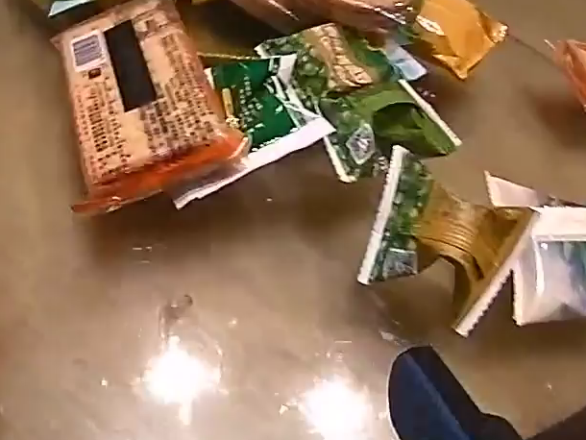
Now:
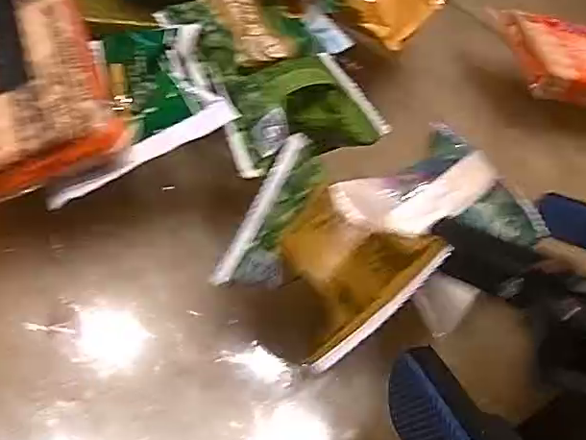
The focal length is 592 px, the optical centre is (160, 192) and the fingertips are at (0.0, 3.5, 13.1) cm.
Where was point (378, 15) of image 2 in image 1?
[448, 47]
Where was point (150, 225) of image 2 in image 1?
[253, 231]
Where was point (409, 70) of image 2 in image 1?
[476, 97]
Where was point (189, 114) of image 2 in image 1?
[293, 128]
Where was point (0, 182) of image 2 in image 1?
[134, 183]
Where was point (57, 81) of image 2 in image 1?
[180, 98]
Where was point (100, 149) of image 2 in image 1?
[220, 155]
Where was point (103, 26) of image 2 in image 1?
[208, 58]
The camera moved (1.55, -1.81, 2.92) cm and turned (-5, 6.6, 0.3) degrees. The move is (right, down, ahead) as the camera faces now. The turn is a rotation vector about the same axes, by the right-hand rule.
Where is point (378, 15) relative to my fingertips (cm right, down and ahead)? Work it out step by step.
Same point in image 1: (448, 47)
Lens distortion: too large to triangulate
Depth by eye ≈ 25.3 cm
Right of the camera ≈ 10.1 cm
Down from the camera ≈ -8.2 cm
Offset = (right, down, depth) − fingertips = (10.1, -8.2, 25.3) − (0.0, 3.5, 13.1) = (10.1, -11.7, 12.2) cm
Would the fingertips close on that exact spot? no
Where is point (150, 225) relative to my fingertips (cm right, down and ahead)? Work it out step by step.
Same point in image 1: (253, 231)
Lens distortion: small
Corrected for the turn = (253, 231) rotated by (5, -6.6, -0.3) degrees = (184, 179)
Parallax in y = 179 − 225 = -46 px
Pixels from centre = 179 − 192 = -13 px
Depth = (focal length × move down − pixels from centre × move ahead) ÷ parallax = (592 × (-1.81) − (-13) × 2.92) ÷ (-46) = (-1071.52 − (-37.96)) ÷ (-46) = -1033.56 ÷ (-46) = 22.5 cm
Right of the camera = (x − centre x) × depth ÷ focal length = (150 − 160) × 22.5 ÷ 592 = -0.4 cm
Down from the camera = (y − centre y) × depth ÷ focal length = (225 − 192) × 22.5 ÷ 592 = 1.3 cm
Offset = (right, down, depth) − fingertips = (-0.4, 1.3, 22.5) − (0.0, 3.5, 13.1) = (-0.4, -2.2, 9.4) cm
Would the fingertips close on that exact spot? no
